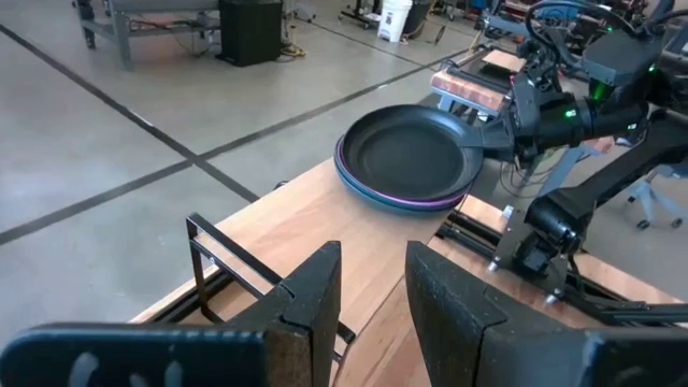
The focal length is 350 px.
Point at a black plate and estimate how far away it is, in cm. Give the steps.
Location: (404, 156)
Edge pixels: (343, 138), (481, 166)
Apparent size = √((481 − 343)² + (166 − 138)²) = 141 px
True size ≈ 19.9 cm
Depth = focal length × true size ÷ apparent size = 350 × 19.9 ÷ 141 = 49.4 cm
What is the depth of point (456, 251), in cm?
66.0
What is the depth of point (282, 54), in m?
4.150
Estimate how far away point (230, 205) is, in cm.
191.3
